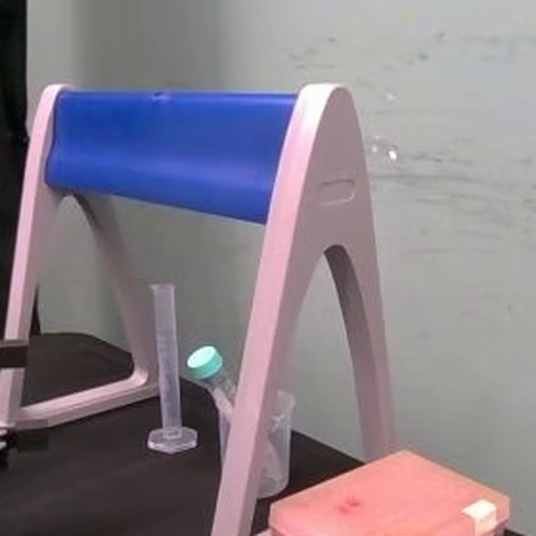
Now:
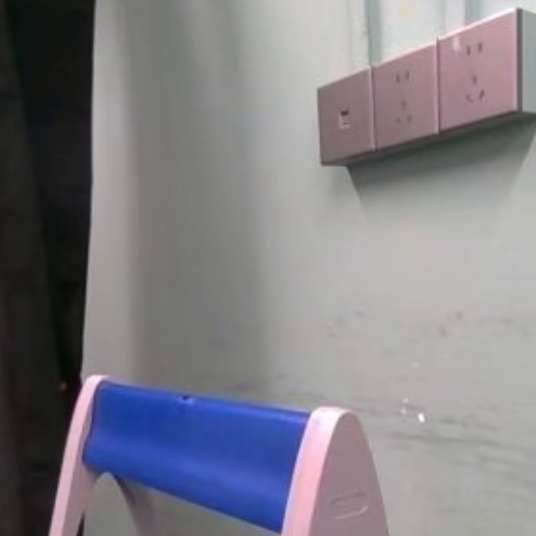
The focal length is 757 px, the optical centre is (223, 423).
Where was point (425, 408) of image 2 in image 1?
[398, 145]
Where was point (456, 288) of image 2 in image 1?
[441, 3]
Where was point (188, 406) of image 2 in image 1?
[162, 102]
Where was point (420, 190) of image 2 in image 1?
out of view
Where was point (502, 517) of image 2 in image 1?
[468, 256]
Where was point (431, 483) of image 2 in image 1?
[399, 224]
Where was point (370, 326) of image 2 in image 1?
[343, 53]
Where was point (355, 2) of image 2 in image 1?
out of view
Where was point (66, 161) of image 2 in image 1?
out of view
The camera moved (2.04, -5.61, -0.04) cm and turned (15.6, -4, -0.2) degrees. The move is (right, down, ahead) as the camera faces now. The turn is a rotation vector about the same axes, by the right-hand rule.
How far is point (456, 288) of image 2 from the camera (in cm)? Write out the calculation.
In image 1: (441, 3)
Lens distortion: too large to triangulate
Estimated depth ≈ 77.7 cm
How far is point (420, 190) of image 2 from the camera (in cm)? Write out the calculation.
In image 1: out of view, so can't triangulate
Estimated depth ≈ 80.0 cm
